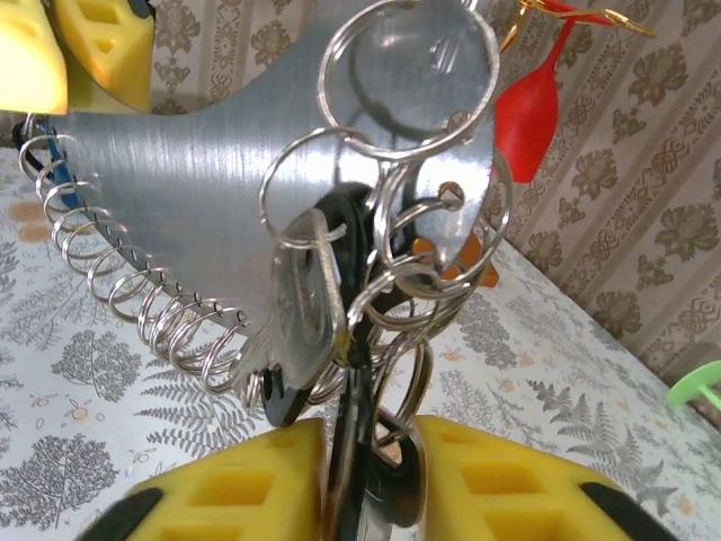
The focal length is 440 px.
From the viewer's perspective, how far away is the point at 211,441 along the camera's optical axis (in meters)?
0.316

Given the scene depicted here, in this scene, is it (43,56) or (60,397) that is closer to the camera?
(43,56)

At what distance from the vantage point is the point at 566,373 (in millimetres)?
495

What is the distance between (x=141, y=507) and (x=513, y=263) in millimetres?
667

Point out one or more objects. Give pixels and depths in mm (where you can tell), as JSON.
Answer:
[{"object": "keyring", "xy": [169, 170]}, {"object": "keys", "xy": [306, 310], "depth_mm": 69}]

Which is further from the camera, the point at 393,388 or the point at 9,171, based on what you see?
the point at 9,171

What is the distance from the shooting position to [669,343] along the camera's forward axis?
21.43 inches

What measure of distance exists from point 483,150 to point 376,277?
24 mm

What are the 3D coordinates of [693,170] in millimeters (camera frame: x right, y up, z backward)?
(388, 117, -512)

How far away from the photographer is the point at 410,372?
0.426m

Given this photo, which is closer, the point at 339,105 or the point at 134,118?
the point at 339,105

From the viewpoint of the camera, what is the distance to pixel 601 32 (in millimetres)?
591

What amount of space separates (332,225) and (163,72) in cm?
68.5

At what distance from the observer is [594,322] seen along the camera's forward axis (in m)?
0.602

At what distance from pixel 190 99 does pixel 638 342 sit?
28.60 inches

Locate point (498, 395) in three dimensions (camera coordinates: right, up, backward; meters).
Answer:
(0.134, -0.124, -0.437)

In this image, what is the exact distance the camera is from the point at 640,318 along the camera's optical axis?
0.572m

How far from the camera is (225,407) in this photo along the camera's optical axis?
341 mm
